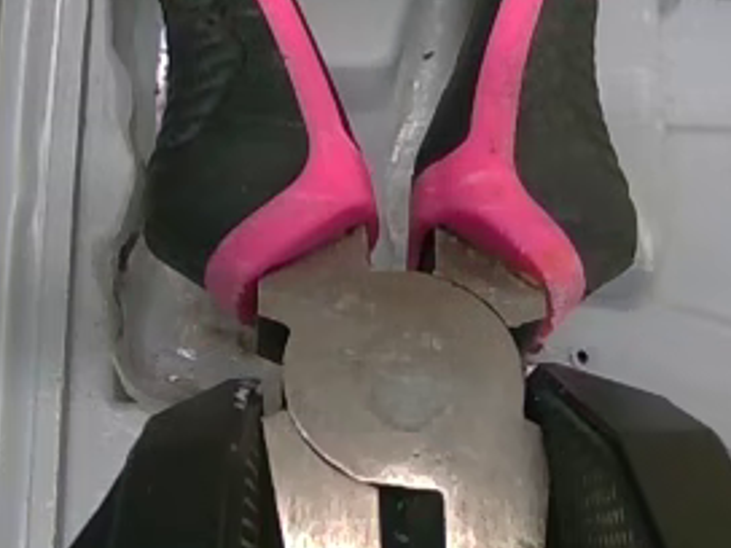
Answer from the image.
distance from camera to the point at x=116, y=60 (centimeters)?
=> 13.5cm
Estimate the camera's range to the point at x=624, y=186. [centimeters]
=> 11.2cm
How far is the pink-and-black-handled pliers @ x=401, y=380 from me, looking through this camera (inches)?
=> 3.5in
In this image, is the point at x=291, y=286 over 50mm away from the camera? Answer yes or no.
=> Yes
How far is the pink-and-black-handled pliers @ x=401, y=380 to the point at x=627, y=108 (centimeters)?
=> 6.4cm
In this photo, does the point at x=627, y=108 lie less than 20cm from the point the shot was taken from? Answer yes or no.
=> Yes
